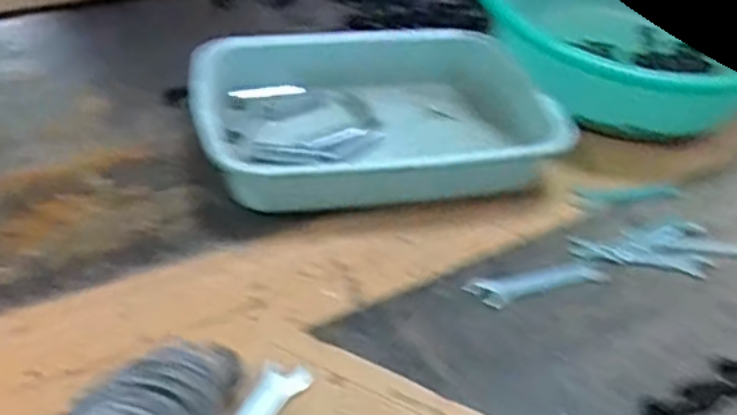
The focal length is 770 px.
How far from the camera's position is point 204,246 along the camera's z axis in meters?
0.616

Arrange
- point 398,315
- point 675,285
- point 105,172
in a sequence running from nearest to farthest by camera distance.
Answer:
point 398,315
point 675,285
point 105,172

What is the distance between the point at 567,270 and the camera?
2.054ft

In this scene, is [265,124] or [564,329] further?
[265,124]

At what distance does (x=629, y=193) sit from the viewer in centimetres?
72.2

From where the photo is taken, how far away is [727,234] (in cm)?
68.1

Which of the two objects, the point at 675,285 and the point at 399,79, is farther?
the point at 399,79

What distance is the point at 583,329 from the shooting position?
57.6 cm

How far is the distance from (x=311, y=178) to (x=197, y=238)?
10.4cm

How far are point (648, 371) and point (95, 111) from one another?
0.578m

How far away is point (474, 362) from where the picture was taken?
54.5 centimetres

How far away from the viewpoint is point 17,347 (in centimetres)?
51.3

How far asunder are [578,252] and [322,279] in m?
0.216

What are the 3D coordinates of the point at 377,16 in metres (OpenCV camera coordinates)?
(0.011, -0.246, 0.997)

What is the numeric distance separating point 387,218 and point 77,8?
1.762 ft

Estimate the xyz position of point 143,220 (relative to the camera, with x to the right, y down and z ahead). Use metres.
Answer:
(-0.185, 0.010, 0.632)

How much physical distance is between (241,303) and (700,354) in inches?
13.29

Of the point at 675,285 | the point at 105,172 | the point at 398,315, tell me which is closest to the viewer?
the point at 398,315

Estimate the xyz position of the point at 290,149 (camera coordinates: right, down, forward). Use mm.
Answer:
(-71, -53, 705)

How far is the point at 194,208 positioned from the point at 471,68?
32.3 cm

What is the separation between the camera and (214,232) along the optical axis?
62.7 centimetres

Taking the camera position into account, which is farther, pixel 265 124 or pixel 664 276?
pixel 265 124

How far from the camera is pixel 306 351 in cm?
53.4
